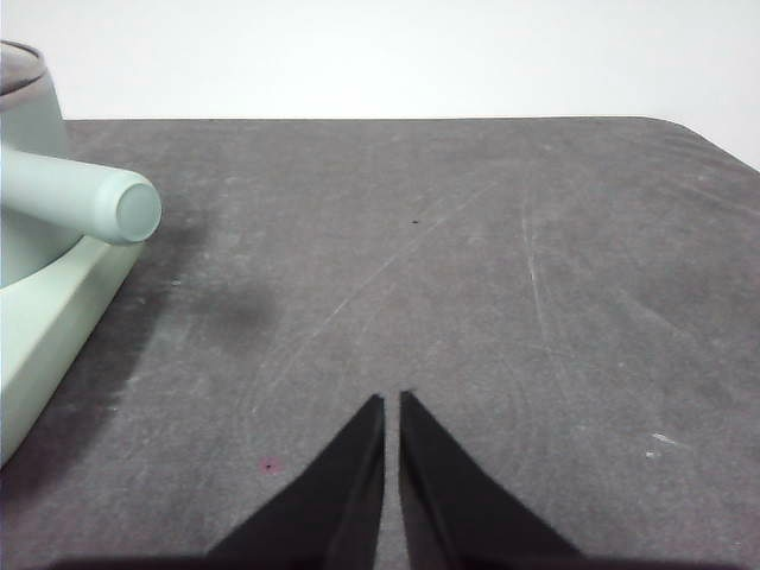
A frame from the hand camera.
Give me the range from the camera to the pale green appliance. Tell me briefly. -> The estimated depth of the pale green appliance from the camera is 0.263 metres.
